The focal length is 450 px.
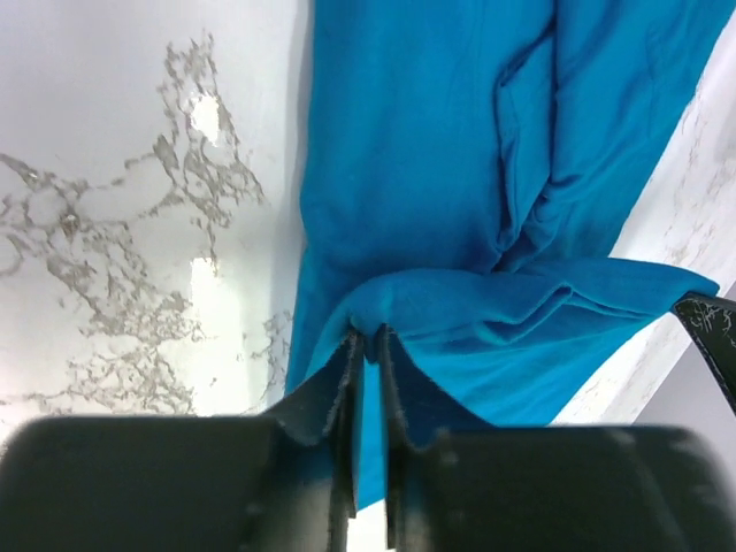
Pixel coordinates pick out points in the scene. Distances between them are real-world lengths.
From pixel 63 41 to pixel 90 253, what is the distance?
52mm

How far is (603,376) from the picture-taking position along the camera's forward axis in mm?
469

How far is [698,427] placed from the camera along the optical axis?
27.51 inches

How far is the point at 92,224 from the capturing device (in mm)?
118

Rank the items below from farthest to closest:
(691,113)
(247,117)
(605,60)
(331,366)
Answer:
(691,113), (605,60), (247,117), (331,366)

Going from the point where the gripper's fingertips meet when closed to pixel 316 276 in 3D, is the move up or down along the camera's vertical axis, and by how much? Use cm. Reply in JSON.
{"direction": "up", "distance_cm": 1.9}

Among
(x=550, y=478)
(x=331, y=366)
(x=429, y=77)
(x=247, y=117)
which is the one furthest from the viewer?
(x=429, y=77)

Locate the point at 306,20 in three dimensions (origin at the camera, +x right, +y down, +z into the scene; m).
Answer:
(-0.018, -0.069, 0.120)

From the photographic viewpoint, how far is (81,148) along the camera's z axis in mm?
107

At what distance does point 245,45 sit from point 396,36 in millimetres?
48

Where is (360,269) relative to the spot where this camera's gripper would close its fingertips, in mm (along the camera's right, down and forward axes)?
(-4, -22, 26)

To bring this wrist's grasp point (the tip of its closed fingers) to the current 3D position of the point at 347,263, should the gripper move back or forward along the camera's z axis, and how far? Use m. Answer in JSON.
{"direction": "forward", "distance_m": 0.022}

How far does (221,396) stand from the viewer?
178 millimetres

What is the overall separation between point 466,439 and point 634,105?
0.246 meters

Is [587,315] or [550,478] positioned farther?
[587,315]

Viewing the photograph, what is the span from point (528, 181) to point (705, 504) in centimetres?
19.5

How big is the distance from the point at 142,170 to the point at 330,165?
5.6cm

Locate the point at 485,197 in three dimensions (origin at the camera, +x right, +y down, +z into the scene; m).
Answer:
(0.050, -0.036, 0.201)

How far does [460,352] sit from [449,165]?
0.079 meters

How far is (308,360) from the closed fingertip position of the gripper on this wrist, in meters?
0.046

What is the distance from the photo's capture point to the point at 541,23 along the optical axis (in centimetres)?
17.1

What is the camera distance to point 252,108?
125mm

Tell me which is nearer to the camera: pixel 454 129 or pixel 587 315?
pixel 454 129

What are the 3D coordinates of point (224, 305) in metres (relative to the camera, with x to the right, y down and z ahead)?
(-0.052, 0.009, 0.156)

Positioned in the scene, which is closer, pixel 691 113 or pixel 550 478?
pixel 550 478

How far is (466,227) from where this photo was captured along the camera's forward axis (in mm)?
202

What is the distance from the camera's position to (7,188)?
10.4 centimetres
